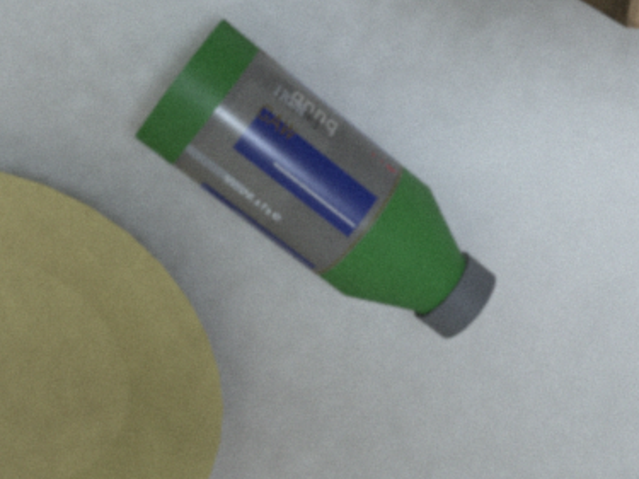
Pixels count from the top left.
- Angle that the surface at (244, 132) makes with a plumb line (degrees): 76
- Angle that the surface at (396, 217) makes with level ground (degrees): 36
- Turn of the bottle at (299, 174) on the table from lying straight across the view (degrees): 39
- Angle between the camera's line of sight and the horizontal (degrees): 69
